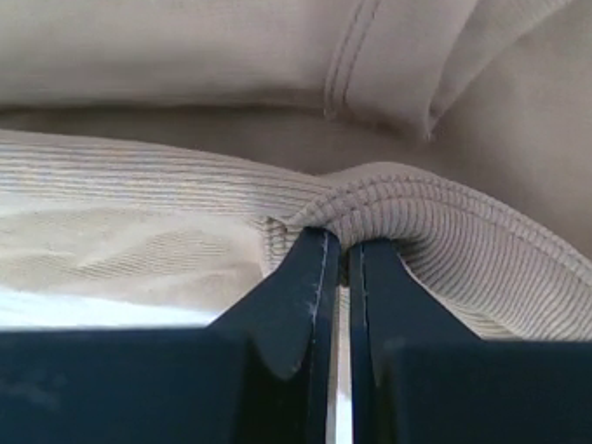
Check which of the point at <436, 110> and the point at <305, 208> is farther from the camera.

Of the pair the point at <436, 110> and the point at <305, 208>, the one farther out is the point at <436, 110>.

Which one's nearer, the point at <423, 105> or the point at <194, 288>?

In this photo, of the point at <423, 105> and the point at <194, 288>, the one closer to the camera is the point at <423, 105>.

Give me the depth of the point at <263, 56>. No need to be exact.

The point at <263, 56> has a depth from the camera of 17 cm.

